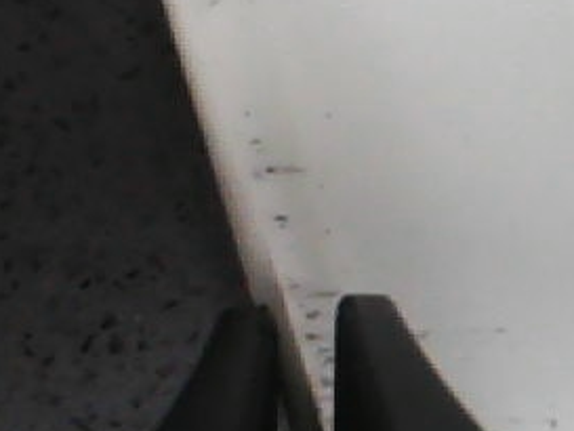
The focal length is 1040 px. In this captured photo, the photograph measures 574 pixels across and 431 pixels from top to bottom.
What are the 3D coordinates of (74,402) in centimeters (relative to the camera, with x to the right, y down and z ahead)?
(-3.2, 2.8, 15.9)

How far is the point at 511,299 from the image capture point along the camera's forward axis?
0.581 ft

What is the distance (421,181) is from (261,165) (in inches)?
1.10

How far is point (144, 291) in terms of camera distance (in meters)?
0.16

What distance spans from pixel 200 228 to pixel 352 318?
59 mm

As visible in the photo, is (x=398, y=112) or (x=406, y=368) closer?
(x=406, y=368)

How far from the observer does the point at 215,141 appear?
169 mm

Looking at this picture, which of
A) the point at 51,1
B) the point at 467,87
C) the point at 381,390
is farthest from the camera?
the point at 467,87

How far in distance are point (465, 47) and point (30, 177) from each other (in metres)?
0.08

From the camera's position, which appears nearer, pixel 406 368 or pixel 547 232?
pixel 406 368

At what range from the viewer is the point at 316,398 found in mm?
165

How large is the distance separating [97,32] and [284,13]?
3.5cm

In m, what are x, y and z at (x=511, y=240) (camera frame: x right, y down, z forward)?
(0.038, 0.004, 0.179)

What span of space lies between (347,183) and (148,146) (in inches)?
1.40

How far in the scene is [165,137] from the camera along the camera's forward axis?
0.17 metres

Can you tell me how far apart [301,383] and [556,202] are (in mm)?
55

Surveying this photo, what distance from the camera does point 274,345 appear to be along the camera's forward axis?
0.346 feet

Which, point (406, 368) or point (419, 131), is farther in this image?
point (419, 131)

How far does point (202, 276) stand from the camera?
16.4cm

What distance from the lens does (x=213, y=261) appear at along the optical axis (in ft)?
0.54

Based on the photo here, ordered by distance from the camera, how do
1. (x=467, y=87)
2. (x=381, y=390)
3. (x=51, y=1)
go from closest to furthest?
(x=381, y=390) < (x=51, y=1) < (x=467, y=87)

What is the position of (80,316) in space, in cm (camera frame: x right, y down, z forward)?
(-3.1, 1.5, 16.0)

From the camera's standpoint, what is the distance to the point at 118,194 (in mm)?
163
